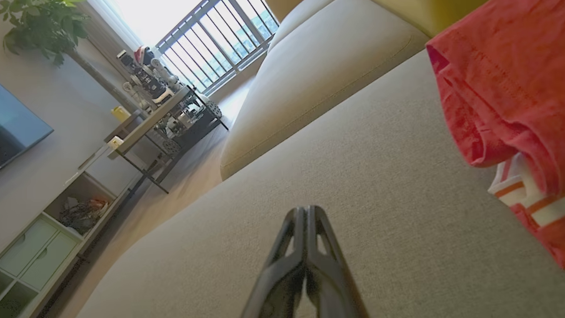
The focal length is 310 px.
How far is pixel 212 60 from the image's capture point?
4.194m

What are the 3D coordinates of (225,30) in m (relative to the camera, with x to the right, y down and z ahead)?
(-0.696, -1.566, 4.003)

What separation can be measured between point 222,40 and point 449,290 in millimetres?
4286

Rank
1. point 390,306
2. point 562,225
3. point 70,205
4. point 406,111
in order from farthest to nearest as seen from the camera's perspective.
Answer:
point 70,205
point 406,111
point 390,306
point 562,225

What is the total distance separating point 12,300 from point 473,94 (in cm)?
255.3

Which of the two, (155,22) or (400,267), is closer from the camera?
(400,267)

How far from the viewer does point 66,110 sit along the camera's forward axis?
309.3 cm

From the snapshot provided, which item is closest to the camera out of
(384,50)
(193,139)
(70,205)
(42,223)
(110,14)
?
(384,50)

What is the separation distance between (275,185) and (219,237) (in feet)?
0.294

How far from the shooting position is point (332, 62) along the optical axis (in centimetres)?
71.9

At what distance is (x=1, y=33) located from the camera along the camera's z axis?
2.959m

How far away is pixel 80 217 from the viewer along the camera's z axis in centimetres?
247.8

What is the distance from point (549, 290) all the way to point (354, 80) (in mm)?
558

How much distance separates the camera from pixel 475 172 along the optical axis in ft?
0.645

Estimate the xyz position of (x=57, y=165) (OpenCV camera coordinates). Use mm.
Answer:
(-1922, 57, 2721)

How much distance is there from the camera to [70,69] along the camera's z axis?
3.397 metres

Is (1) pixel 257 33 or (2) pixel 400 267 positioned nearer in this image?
(2) pixel 400 267

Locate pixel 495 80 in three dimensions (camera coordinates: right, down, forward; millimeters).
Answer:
(125, -46, 178)

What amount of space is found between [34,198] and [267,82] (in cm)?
238.1

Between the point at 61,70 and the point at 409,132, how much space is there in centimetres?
391.0

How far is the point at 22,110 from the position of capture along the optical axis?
267.0 cm

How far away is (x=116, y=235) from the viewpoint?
2.416 metres

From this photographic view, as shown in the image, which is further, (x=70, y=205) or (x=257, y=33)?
(x=257, y=33)
